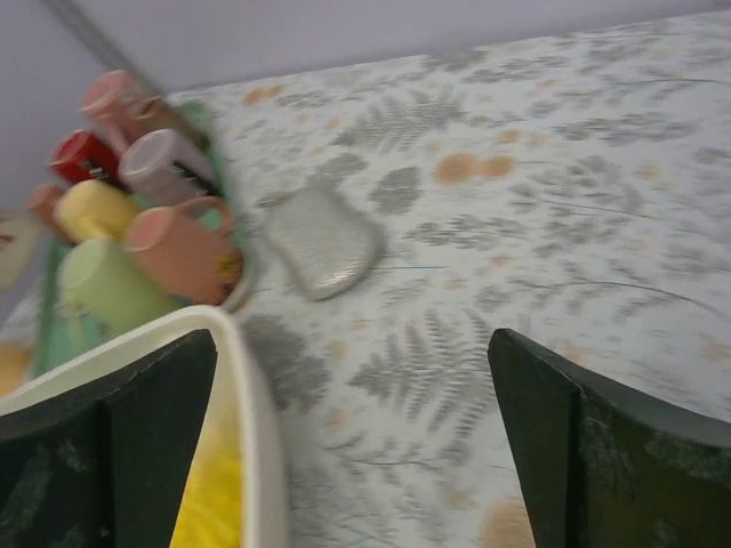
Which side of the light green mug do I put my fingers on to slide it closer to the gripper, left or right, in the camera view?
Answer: left
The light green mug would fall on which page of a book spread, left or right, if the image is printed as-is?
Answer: left
